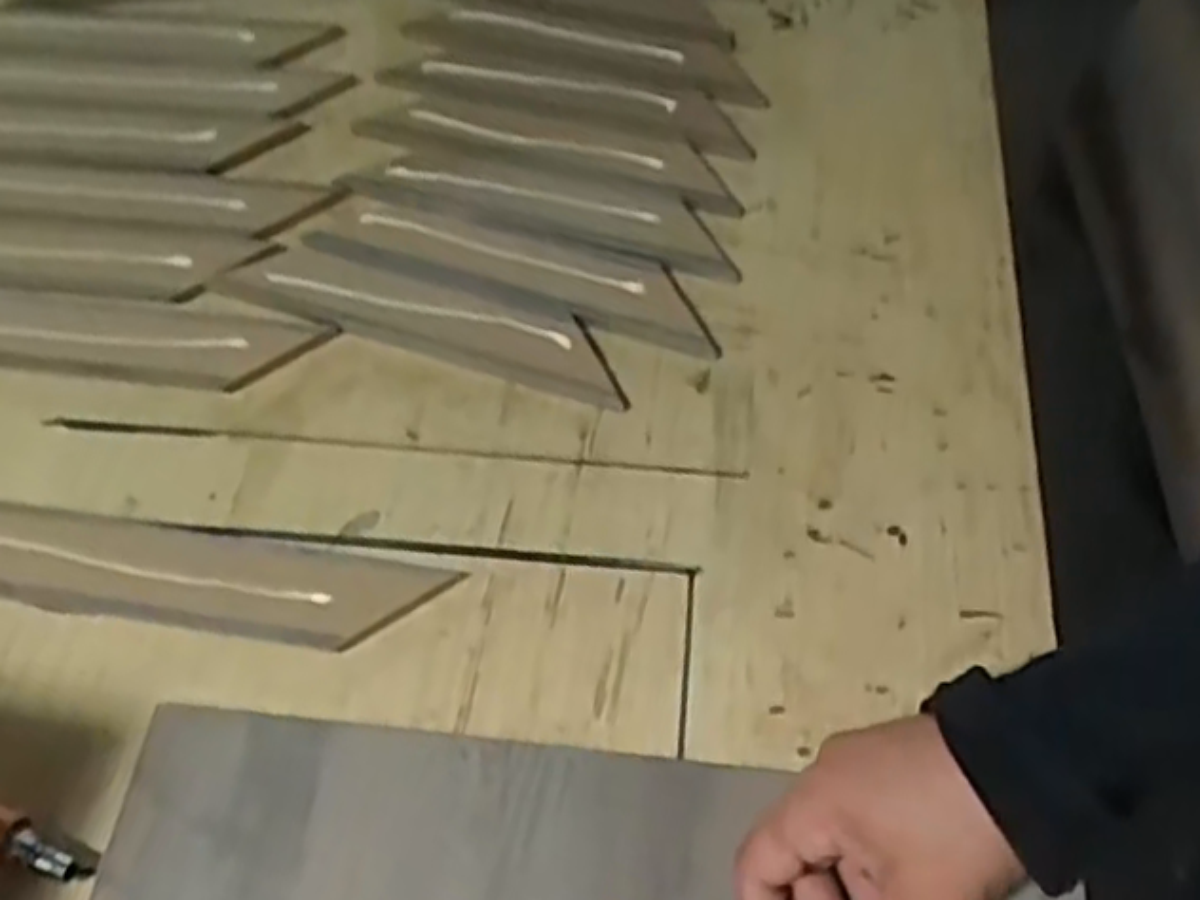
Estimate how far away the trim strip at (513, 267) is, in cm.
59.5
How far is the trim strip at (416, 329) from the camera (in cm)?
58.0
